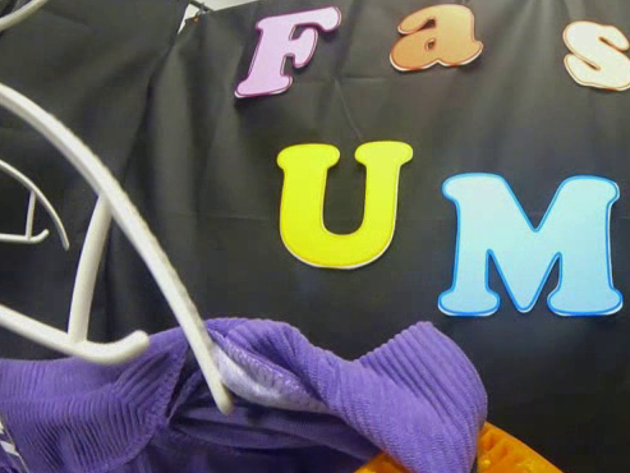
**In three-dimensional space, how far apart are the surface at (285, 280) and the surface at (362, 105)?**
About 20.3in apart.

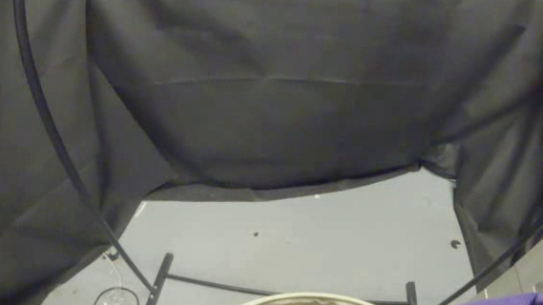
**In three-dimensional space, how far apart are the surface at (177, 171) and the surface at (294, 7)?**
About 33.7in apart.

